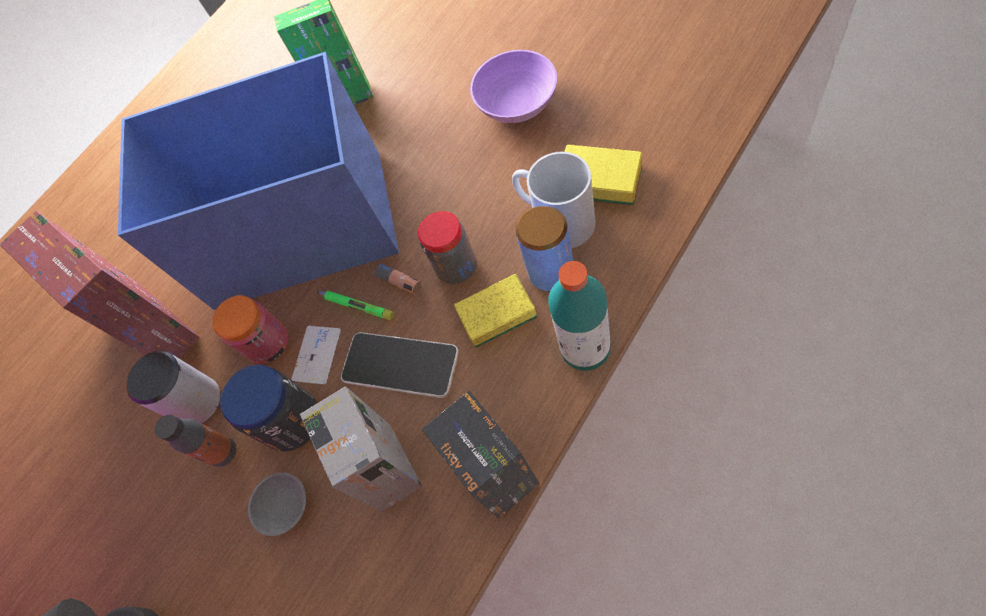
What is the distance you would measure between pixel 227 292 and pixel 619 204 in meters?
0.594

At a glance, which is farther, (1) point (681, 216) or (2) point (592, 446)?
(2) point (592, 446)

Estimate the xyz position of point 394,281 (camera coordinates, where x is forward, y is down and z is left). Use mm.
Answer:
(989, -38, 142)

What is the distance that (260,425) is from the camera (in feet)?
2.721

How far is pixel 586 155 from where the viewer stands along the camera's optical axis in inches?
39.49

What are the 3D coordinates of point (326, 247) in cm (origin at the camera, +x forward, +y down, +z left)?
(97.6, -8.6, 23.7)

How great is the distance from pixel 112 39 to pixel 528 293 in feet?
7.082

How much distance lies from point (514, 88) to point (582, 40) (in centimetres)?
14.6

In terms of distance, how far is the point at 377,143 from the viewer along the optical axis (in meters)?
1.132

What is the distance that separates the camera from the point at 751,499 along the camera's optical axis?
4.435ft

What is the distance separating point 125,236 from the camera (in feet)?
2.818

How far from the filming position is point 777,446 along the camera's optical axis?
1.385 metres

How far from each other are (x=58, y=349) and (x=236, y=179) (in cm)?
38.2

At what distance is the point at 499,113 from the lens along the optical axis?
1.105 metres

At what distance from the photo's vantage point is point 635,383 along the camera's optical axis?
1496 mm

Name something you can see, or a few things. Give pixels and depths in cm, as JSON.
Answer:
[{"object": "sponge", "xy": [612, 172], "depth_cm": 98.1}, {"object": "box", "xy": [95, 289], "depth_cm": 84.7}]

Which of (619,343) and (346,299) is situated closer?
(619,343)

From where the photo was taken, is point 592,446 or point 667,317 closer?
point 592,446
